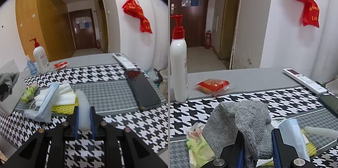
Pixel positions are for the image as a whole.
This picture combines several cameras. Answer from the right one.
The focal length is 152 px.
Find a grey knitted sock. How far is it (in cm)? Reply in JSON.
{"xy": [242, 126], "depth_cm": 9.3}
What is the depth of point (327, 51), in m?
1.806
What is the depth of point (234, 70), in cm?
54.1
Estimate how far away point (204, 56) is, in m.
2.933
